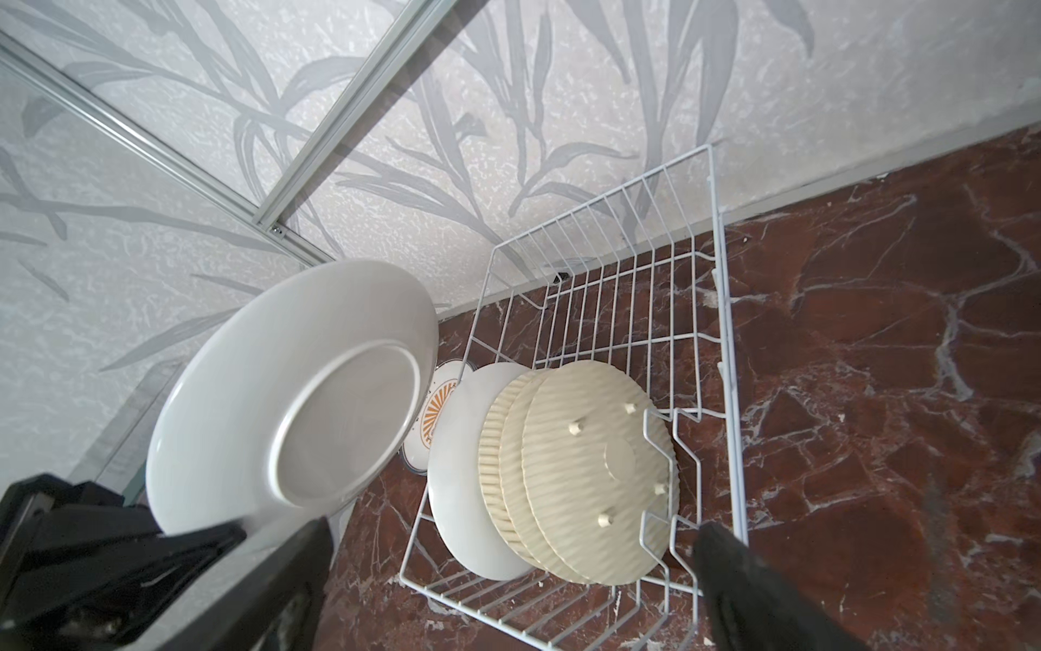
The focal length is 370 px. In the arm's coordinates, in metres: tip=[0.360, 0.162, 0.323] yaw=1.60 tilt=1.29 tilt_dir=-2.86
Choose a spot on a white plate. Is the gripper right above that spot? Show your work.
White plate: at (287, 416)
Going straight down, the gripper lands at: (782, 634)
Error right in the image ≈ -0.136 m
Error up in the image ≈ 0.070 m
Image right, in the arm's axes = (cos(yaw), sin(yaw)) = (cos(1.60), sin(1.60)) = (-0.029, 1.000)
Image up, in the arm's axes = (-sin(yaw), cos(yaw)) = (-1.000, -0.029)
Move = error right × image right + error up × image up = -0.136 × (-0.029, 1.000) + 0.070 × (-1.000, -0.029) = (-0.066, -0.138) m
Goal = tip + move = (0.360, 0.162) + (-0.066, -0.138) = (0.294, 0.024) m
Distance to move = √((-0.066)² + (-0.138)²) = 0.153 m
Lined up (within 0.02 m)? 0.153 ≥ 0.02, so no
